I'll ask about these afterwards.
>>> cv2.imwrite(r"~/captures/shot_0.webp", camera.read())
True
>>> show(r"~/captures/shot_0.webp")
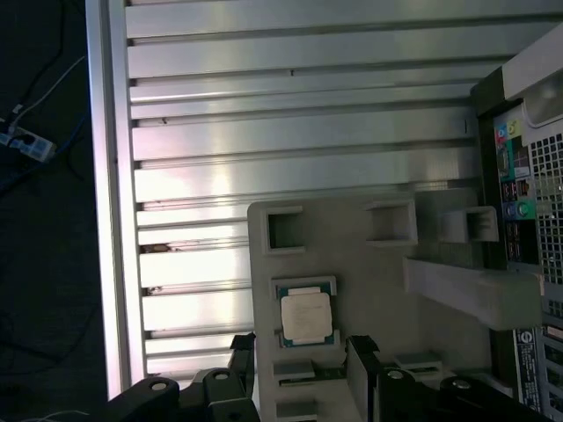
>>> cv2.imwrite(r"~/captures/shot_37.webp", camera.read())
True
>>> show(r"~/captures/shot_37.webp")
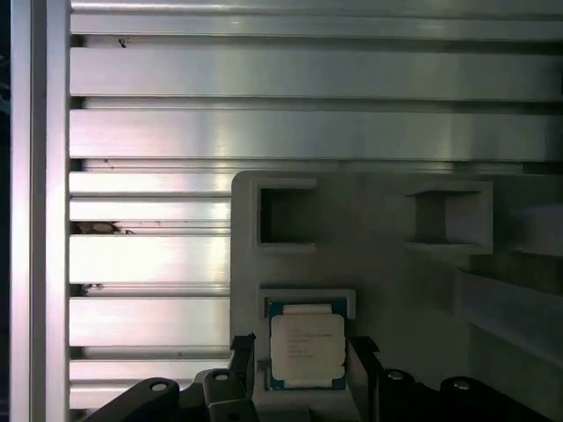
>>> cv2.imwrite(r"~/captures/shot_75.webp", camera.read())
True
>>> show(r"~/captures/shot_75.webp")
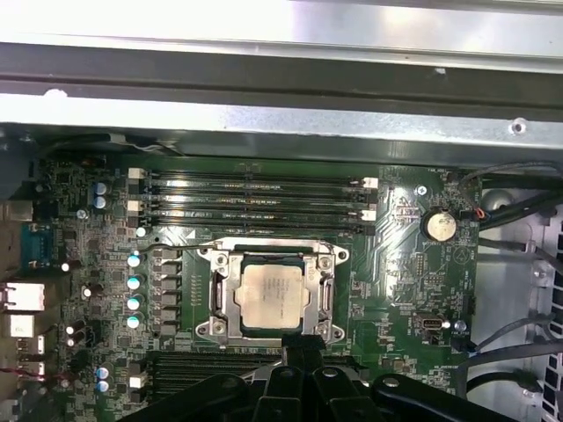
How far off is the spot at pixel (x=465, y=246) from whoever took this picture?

24.6 cm.

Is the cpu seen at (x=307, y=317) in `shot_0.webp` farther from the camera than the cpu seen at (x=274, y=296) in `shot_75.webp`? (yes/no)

Yes.

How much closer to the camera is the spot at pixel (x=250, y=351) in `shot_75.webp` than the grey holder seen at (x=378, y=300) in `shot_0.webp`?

7.6 cm.

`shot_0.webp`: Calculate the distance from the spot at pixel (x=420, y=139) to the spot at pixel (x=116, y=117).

29.1 cm.

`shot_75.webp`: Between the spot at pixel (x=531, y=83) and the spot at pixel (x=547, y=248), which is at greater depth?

The spot at pixel (x=547, y=248).

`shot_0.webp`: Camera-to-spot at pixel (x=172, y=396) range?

9.6 cm.

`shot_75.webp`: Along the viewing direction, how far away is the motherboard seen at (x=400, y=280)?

24.6 cm.

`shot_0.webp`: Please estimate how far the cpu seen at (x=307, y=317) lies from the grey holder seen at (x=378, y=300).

7.0 cm.

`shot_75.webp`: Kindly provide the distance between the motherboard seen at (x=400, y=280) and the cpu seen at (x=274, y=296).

9.0 cm.

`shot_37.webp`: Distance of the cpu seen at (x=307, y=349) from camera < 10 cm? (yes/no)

No.

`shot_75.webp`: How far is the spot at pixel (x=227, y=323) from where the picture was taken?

23.9 cm.

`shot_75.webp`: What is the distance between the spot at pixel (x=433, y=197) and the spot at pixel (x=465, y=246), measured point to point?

4.2 cm.

